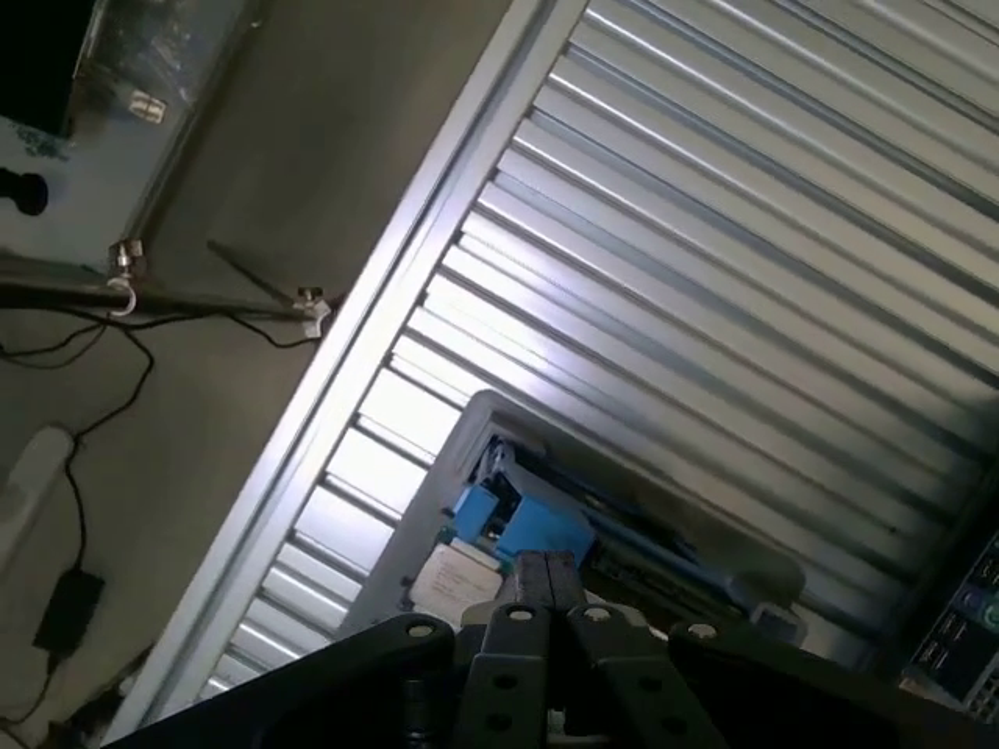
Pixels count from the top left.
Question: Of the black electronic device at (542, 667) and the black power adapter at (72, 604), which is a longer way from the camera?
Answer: It's the black power adapter.

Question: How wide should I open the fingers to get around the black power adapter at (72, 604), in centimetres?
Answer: Maybe 9.4 centimeters.

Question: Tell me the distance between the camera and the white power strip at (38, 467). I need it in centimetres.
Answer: Estimated at 120.2 centimeters.

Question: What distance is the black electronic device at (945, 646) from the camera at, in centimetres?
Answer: Looks like 31.8 centimeters.

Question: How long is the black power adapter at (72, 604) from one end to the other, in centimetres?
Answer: It measures roughly 18.8 centimeters.

